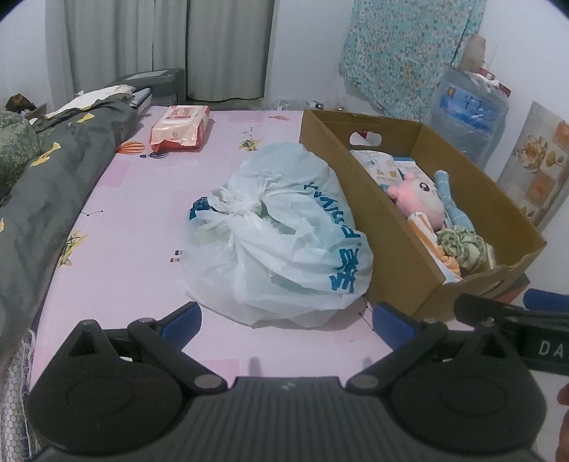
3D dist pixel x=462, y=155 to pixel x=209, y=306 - 51.7 cm
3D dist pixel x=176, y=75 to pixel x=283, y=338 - 201.7 cm
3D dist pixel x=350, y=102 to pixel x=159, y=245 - 203.8 cm
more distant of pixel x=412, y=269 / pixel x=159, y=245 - pixel x=159, y=245
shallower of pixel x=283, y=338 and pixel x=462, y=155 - pixel x=283, y=338
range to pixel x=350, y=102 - 189.7 cm
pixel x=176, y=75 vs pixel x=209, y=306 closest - pixel x=209, y=306
